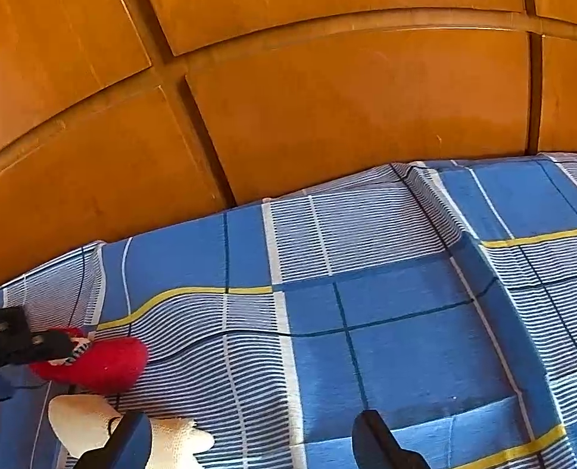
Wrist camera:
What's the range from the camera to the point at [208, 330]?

Roughly 228 millimetres

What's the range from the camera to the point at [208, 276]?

Roughly 281 millimetres

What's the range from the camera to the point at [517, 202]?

Roughly 297 millimetres

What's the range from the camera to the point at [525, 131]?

Roughly 372 millimetres

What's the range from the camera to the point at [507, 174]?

Roughly 323 millimetres

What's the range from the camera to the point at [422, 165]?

Roughly 355 millimetres

